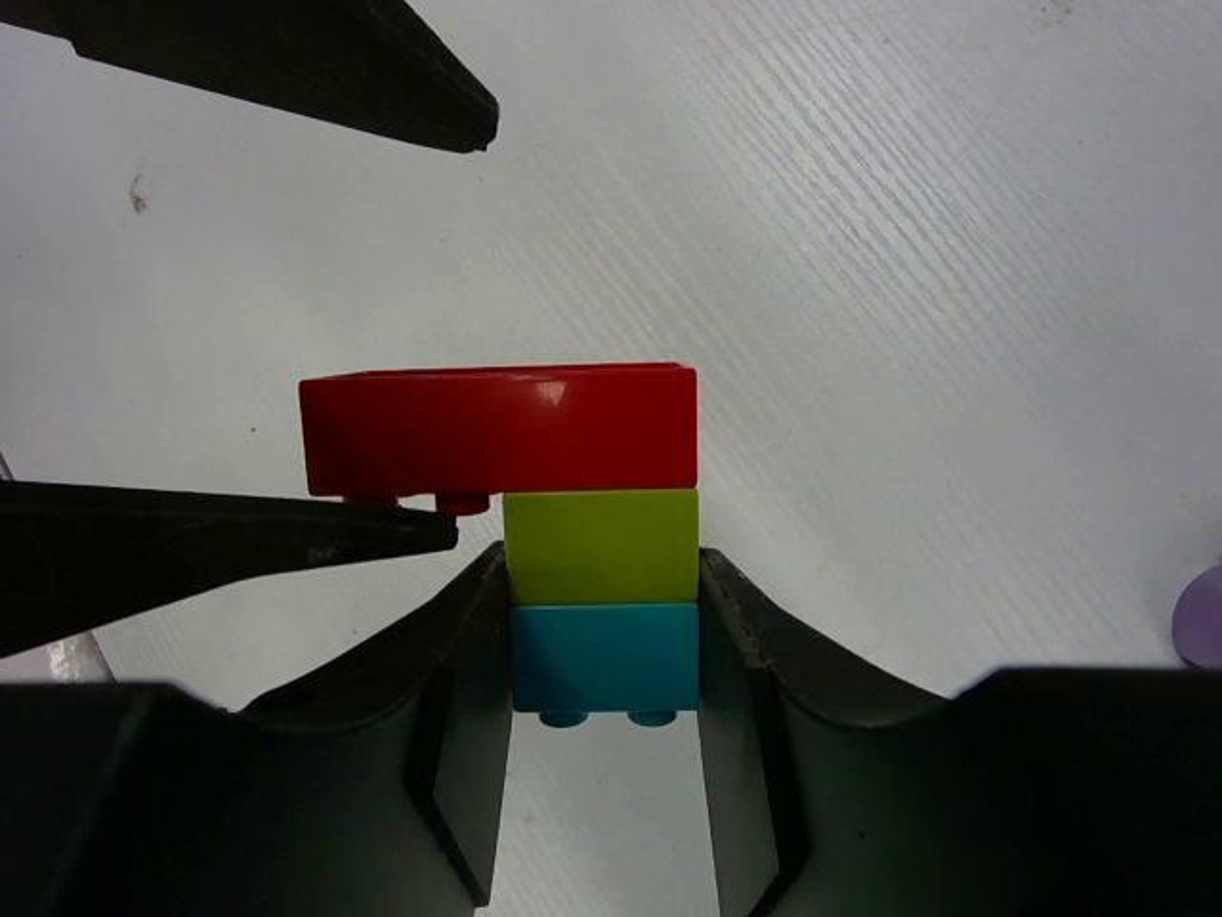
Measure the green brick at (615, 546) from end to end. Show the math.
Physical size ≈ 3.2 cm
Edge pixels: (507, 549), (698, 545)
Size in the image = sqrt((698 - 507)^2 + (549 - 545)^2) = 191 px
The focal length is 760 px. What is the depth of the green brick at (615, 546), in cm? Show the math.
Depth = focal length * physical size / size in the image = 760 * 3.2 / 191 = 12.7 cm
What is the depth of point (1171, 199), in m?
0.204
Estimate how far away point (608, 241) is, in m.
0.257
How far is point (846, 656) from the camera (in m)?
0.089
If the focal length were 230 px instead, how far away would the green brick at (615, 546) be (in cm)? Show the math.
Depth = focal length * physical size / size in the image = 230 * 3.2 / 191 = 3.9 cm
